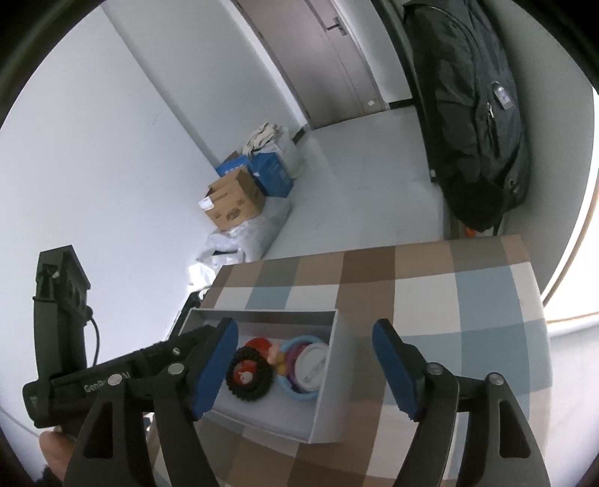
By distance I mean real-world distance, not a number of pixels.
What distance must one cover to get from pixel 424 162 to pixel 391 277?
1.117 metres

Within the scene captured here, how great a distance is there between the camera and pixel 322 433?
4.65 inches

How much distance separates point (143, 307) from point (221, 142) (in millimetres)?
1096

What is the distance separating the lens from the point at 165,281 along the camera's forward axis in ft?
3.142

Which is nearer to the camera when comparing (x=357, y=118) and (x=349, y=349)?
(x=349, y=349)

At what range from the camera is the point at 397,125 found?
150.5 centimetres

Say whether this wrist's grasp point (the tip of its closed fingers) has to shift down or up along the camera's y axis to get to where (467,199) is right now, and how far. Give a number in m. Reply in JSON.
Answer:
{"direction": "up", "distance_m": 0.145}

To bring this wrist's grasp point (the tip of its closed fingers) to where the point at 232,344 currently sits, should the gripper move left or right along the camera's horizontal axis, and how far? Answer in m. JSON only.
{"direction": "left", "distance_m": 0.035}

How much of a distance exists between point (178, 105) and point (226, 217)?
788mm

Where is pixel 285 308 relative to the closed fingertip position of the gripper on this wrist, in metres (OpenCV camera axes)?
(-0.025, 0.020, 0.141)

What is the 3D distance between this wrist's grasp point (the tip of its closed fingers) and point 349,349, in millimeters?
68

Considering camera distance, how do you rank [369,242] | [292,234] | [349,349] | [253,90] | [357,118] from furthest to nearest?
[357,118] > [253,90] > [292,234] > [369,242] > [349,349]

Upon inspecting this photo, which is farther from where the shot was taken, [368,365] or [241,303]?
[241,303]

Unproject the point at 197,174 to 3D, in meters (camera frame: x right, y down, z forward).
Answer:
(-0.603, -0.481, 1.119)

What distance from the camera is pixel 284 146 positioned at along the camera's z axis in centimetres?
137.8

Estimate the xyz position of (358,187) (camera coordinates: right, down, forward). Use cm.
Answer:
(27.5, -37.9, 114.1)

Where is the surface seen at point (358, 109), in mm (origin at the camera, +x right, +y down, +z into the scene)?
(530, -1525, 1938)

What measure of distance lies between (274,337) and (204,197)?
3.787 ft

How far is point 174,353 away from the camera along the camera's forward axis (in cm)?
11.9

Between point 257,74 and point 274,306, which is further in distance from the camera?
point 257,74

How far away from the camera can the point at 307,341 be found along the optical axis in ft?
0.641

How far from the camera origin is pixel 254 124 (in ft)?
5.172

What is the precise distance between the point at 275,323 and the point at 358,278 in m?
0.104

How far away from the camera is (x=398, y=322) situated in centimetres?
19.5

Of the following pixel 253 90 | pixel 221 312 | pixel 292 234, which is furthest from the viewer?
pixel 253 90

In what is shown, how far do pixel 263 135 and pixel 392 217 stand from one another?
0.912 m

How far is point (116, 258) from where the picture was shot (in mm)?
750
